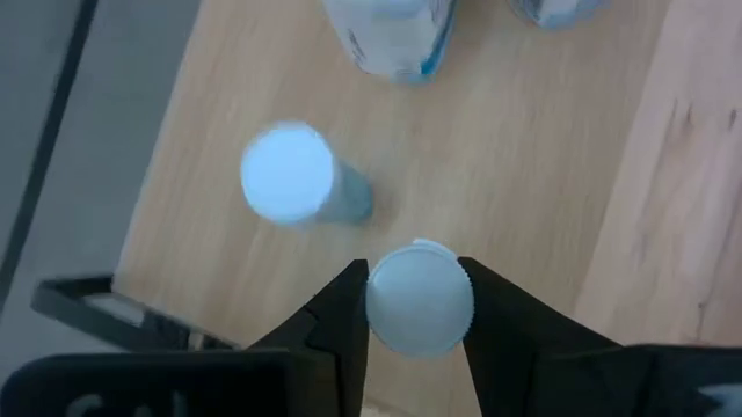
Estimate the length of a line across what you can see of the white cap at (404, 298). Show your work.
Physical span ≈ 2.4 cm
Edge pixels: (366, 298), (472, 298)
Apparent span = 472 - 366 = 106 px
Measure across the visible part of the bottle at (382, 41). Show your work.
Physical span ≈ 3.9 cm
Edge pixels: (341, 41), (446, 41)
Apparent span = 446 - 341 = 105 px
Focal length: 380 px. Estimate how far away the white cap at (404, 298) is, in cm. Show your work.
Depth = focal length * physical span / apparent span = 380 * 2.4 / 106 = 8.6 cm
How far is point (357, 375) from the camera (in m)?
0.09
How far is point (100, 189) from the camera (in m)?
1.32
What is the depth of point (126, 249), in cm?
17.2
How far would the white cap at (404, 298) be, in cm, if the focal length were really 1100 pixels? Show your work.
Depth = focal length * physical span / apparent span = 1100 * 2.4 / 106 = 24.9 cm
